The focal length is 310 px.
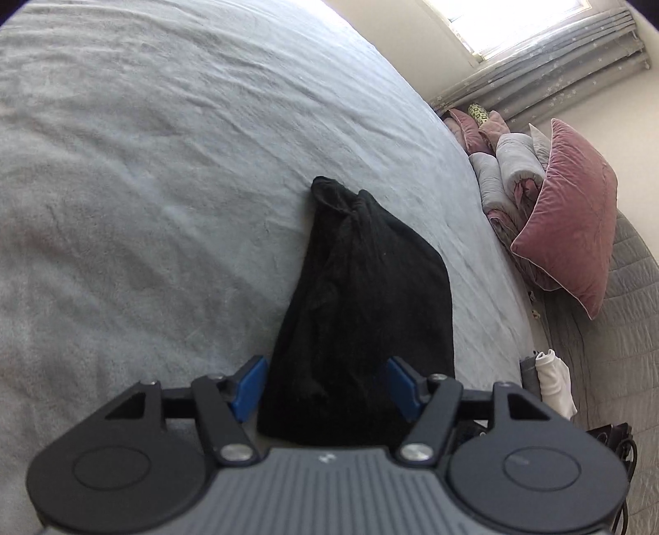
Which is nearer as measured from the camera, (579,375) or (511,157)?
(579,375)

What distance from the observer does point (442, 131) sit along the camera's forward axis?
1.040 metres

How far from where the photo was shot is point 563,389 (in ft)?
1.613

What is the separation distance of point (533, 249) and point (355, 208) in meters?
0.824

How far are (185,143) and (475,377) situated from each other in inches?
15.18

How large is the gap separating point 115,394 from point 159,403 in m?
0.039

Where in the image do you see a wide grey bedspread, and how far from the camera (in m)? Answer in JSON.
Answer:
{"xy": [164, 185], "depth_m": 0.143}

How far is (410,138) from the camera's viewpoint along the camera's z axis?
0.566 meters

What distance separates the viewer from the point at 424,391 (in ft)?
0.312

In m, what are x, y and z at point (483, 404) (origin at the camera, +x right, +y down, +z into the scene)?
(0.050, 0.037, 0.085)

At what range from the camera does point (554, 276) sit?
768mm

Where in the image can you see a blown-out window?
(514, 24)

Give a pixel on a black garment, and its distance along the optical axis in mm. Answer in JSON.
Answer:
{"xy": [363, 296], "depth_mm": 174}

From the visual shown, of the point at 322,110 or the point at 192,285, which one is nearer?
the point at 192,285

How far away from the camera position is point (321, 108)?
324 millimetres

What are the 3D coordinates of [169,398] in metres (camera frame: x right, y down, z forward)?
(-0.052, 0.036, 0.087)

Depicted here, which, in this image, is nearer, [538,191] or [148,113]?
[148,113]

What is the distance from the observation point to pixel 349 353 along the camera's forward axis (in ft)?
0.512

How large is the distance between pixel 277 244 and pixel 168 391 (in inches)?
4.73

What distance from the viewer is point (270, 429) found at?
0.138 metres
